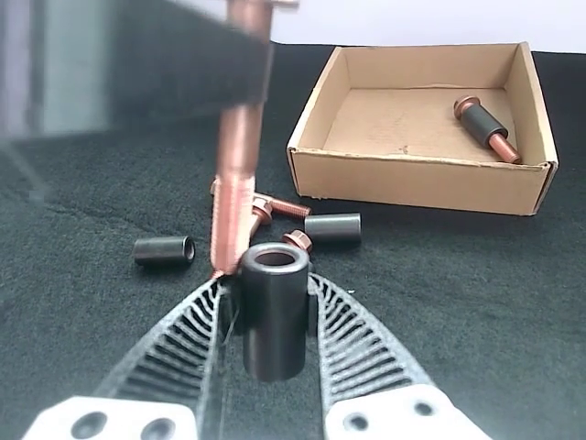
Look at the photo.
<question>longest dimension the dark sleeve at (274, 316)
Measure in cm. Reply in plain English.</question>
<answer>Roughly 4.2 cm at its longest.</answer>
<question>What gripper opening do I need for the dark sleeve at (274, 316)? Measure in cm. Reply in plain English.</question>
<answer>Around 1.9 cm, I'd say.</answer>
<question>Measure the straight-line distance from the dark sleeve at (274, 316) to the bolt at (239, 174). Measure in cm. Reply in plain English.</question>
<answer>Roughly 4.1 cm in a straight line.</answer>
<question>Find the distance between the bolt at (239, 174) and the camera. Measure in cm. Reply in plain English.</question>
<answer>Depth: 11.1 cm.</answer>
